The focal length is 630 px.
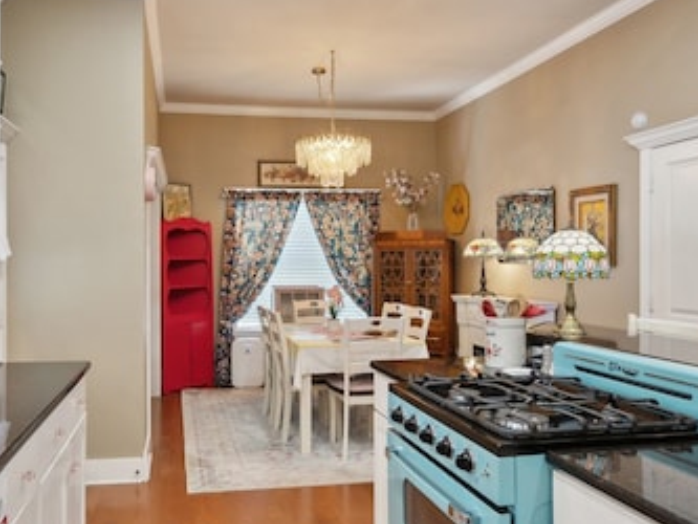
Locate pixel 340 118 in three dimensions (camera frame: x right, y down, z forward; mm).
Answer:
(-117, -1586, 6994)

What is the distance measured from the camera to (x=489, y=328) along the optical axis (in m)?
2.45

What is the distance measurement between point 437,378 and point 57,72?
9.36 feet

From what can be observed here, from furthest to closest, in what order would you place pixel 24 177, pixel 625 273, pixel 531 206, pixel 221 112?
1. pixel 221 112
2. pixel 531 206
3. pixel 625 273
4. pixel 24 177

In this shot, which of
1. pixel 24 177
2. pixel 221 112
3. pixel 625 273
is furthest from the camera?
pixel 221 112

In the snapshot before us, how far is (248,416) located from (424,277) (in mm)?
2389

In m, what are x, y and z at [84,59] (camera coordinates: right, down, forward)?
(-1.56, -1.19, 3.58)

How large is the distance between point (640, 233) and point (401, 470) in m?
2.76

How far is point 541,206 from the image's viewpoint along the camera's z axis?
5.19m

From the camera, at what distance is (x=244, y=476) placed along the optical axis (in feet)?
12.6

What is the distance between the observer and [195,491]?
3.57 metres

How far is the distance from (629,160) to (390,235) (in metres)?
2.74

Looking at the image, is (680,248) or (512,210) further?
(512,210)

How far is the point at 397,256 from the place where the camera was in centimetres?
661

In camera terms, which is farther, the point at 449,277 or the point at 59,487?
the point at 449,277

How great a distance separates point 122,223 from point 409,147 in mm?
4213

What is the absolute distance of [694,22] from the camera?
3.74 m

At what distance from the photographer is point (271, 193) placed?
6.72m

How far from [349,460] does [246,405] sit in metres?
1.75

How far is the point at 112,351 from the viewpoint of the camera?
363 centimetres

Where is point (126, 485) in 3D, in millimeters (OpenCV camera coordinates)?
(-1323, 1324, 3618)

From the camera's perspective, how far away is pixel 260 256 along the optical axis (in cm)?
674

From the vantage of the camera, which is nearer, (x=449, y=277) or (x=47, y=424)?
(x=47, y=424)
